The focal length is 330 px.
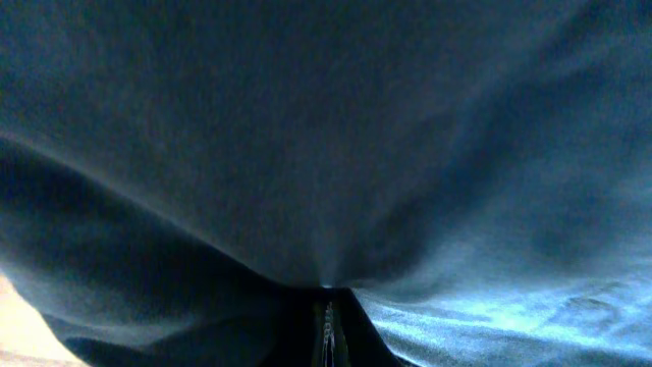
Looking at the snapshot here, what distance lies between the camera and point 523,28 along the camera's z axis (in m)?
0.063

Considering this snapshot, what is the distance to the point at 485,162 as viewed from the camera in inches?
3.29

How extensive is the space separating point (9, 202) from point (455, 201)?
0.108 meters

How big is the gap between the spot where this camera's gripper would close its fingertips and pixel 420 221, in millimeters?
35

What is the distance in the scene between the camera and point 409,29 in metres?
0.061

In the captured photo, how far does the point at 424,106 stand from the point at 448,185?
25mm

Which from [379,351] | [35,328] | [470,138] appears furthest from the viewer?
[35,328]

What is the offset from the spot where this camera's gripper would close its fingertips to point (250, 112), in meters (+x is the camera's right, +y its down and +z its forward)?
(-0.016, -0.049, -0.026)

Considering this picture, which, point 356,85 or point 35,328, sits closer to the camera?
point 356,85

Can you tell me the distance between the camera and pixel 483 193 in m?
0.089

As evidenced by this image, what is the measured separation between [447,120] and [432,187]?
19mm

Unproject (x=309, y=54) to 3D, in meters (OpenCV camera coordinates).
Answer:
(-0.004, -0.024, 0.062)

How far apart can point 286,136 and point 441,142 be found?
0.120ft

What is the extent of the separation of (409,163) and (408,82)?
0.021m

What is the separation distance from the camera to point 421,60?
0.211 ft

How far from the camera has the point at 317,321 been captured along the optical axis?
75 millimetres

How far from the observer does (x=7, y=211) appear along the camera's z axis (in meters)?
0.076

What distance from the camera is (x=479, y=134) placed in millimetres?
78

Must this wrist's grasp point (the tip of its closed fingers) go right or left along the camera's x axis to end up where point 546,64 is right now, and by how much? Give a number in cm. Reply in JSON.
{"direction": "right", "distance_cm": 4.7}

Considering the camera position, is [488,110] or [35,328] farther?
[35,328]

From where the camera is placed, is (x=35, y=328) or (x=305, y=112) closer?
(x=305, y=112)

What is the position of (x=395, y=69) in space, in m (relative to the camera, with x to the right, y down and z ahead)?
(0.013, -0.022, 0.065)

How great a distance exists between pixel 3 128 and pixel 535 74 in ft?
0.370

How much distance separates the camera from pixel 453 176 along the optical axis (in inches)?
3.36

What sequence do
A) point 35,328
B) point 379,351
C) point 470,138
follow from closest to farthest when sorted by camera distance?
point 379,351 → point 470,138 → point 35,328

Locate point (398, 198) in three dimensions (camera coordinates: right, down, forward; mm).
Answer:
(19, 4, 88)
